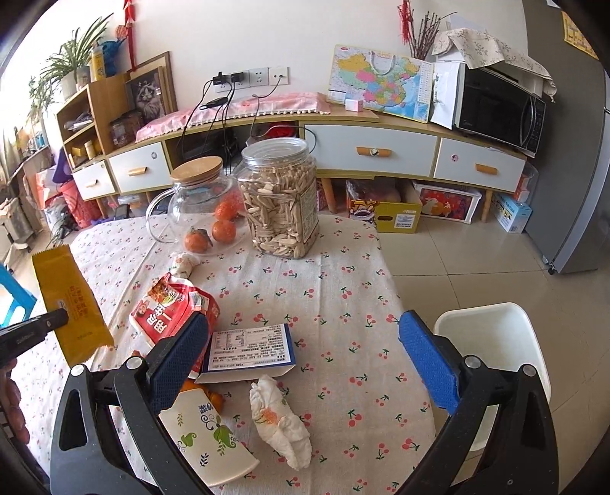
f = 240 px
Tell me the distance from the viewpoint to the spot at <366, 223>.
It's 40.4 cm away.
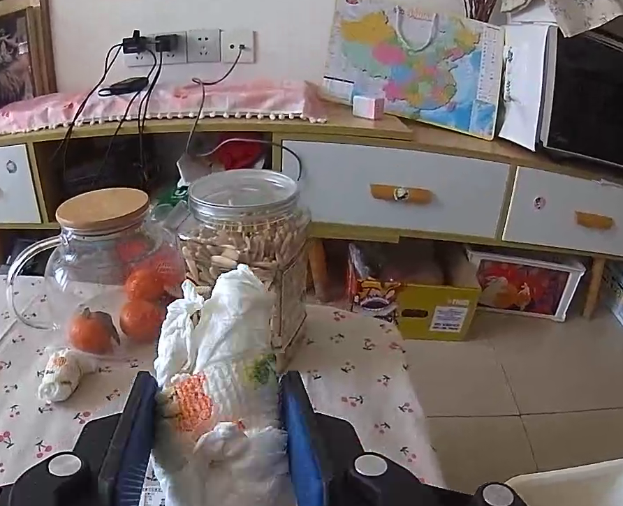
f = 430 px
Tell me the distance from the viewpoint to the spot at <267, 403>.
It's 10.8 cm away.
